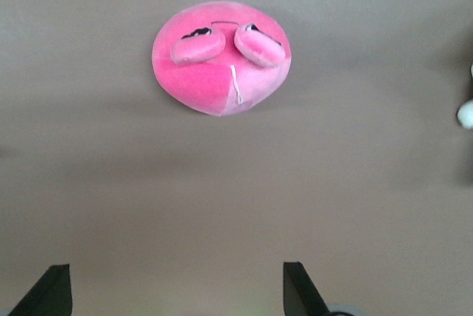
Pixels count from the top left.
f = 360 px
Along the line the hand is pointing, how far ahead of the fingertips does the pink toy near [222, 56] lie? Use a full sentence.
The pink toy near [222, 56] lies ahead of the gripper tips, along the gripper axis, by 27.2 cm.
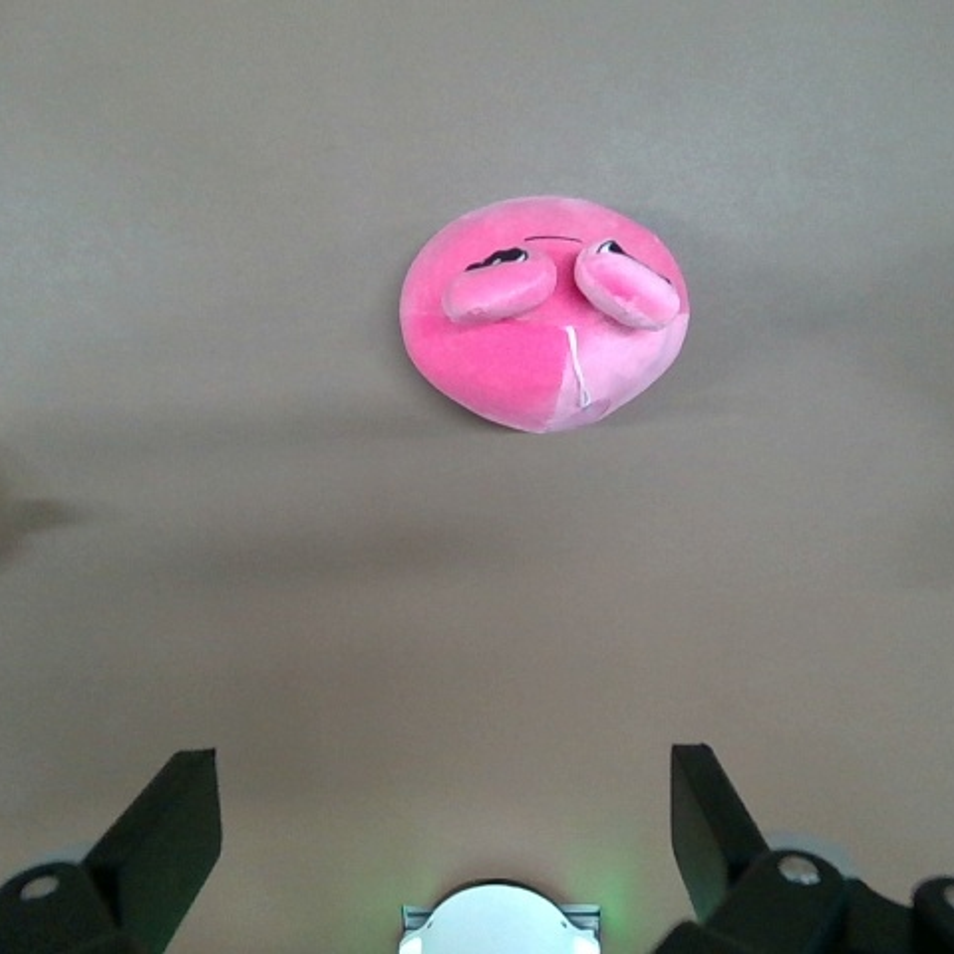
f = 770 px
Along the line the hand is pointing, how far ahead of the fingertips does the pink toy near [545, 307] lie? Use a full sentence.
The pink toy near [545, 307] lies ahead of the gripper tips, along the gripper axis, by 28.4 cm.
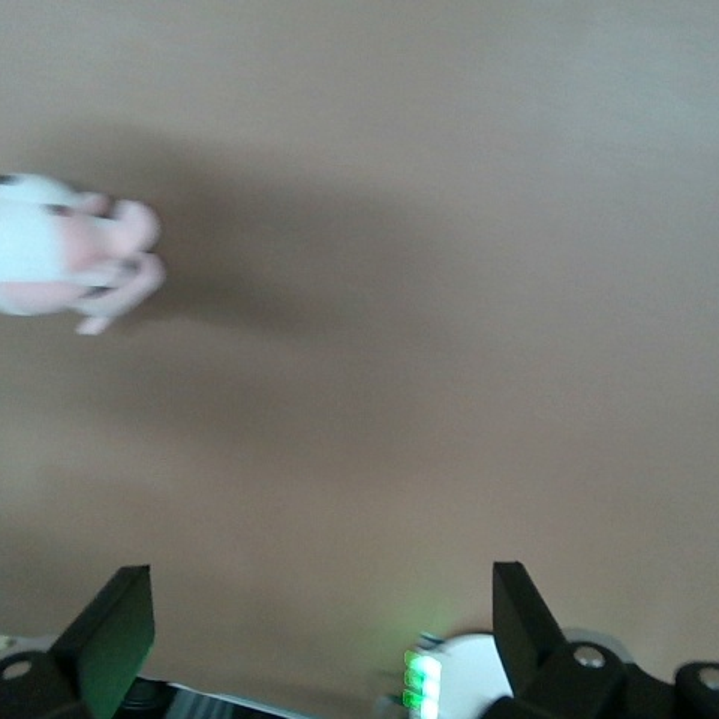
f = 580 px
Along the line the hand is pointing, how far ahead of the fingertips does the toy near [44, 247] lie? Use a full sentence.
The toy near [44, 247] lies ahead of the gripper tips, along the gripper axis, by 31.1 cm.
